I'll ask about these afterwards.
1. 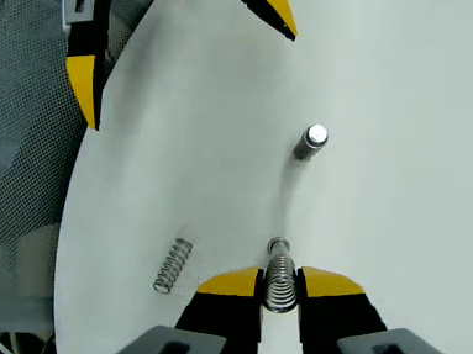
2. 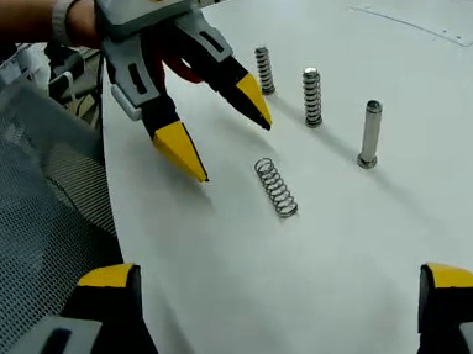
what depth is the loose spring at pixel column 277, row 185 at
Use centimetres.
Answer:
20.4 cm, roughly.
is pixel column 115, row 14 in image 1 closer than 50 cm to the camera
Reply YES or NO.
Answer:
YES
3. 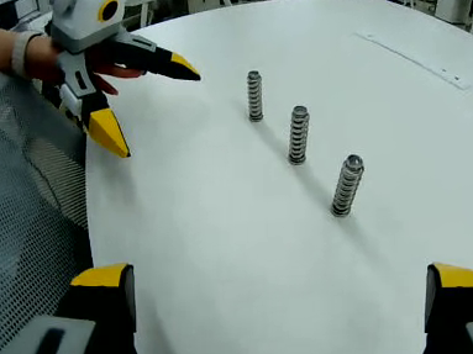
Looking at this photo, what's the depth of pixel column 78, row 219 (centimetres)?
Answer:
Estimated at 27.5 cm.
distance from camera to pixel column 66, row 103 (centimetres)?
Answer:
Around 19.5 cm.
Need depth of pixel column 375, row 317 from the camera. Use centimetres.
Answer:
It's about 14.5 cm away.
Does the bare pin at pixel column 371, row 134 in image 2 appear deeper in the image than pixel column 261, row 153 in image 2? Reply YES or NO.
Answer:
NO
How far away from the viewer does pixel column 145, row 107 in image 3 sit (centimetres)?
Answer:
Pixel column 145, row 107 in image 3 sits about 35.4 cm away.
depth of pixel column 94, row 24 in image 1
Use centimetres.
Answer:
I'd estimate 12.7 cm.
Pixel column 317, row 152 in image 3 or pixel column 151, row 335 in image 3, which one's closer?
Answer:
Pixel column 151, row 335 in image 3 is closer.
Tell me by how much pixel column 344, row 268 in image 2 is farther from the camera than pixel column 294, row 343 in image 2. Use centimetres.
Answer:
Depth difference is 2.1 cm.
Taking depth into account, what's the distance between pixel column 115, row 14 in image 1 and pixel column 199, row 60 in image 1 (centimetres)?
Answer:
That's roughly 14.7 cm.
